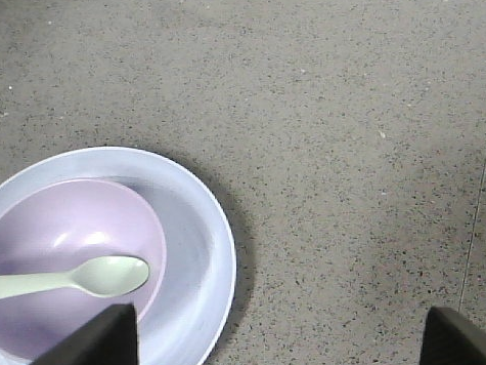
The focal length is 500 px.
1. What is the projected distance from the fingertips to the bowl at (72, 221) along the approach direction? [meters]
0.285 m.
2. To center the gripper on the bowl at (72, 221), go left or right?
Left.
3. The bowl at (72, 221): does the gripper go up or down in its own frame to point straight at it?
Down.
